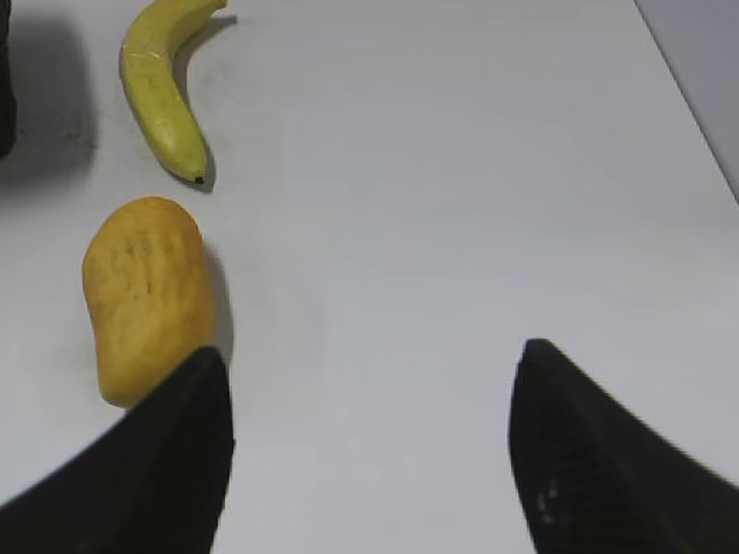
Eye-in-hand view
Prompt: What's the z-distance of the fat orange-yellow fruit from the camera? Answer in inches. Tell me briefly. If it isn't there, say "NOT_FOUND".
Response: I'd say 13.1 inches.

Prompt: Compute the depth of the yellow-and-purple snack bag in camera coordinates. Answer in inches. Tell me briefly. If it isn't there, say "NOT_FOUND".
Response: NOT_FOUND

